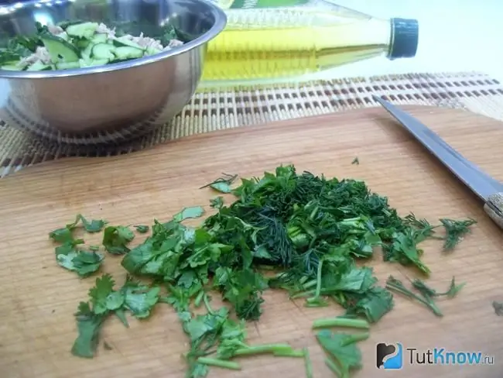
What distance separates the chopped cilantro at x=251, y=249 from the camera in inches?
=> 16.2
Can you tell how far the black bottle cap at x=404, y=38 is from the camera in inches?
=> 23.6
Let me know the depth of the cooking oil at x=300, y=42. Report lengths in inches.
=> 24.2
